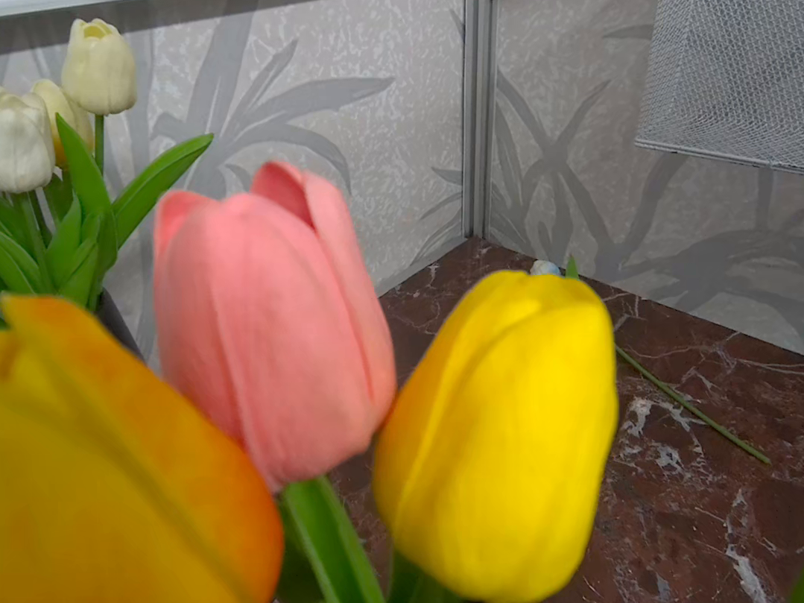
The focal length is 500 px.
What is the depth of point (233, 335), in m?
0.071
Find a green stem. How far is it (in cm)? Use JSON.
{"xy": [682, 394], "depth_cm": 49.7}
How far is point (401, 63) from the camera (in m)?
0.649
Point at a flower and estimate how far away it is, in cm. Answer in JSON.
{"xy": [275, 341], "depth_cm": 7.2}
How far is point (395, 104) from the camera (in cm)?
66.4
